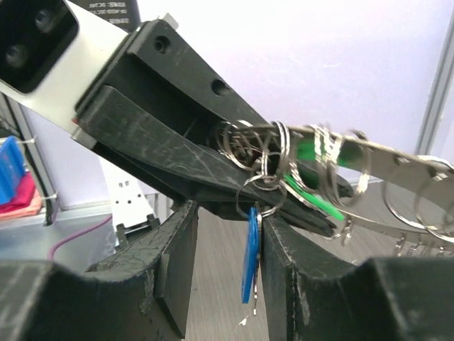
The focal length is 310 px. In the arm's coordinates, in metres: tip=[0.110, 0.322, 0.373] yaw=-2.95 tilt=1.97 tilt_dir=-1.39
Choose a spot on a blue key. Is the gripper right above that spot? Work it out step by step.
Blue key: pixel (251, 251)
Going straight down, the gripper lands at: (226, 211)
Error right in the image ≈ 0.010 m
Error up in the image ≈ -0.025 m
Image right, in the arm's axes = (cos(yaw), sin(yaw)) = (cos(-2.95), sin(-2.95)) = (-0.982, -0.190)
Image up, in the arm's axes = (-sin(yaw), cos(yaw)) = (0.190, -0.982)
Move = error right * image right + error up * image up = 0.010 * (-0.982, -0.190) + (-0.025) * (0.190, -0.982) = (-0.015, 0.023) m
New position = tip + move = (0.110, 0.322) + (-0.015, 0.023) = (0.095, 0.345) m
Length of the move = sqrt((-0.015)^2 + 0.023^2) = 0.027 m
Lined up (within 0.02 m)? 0.027 >= 0.02, so no
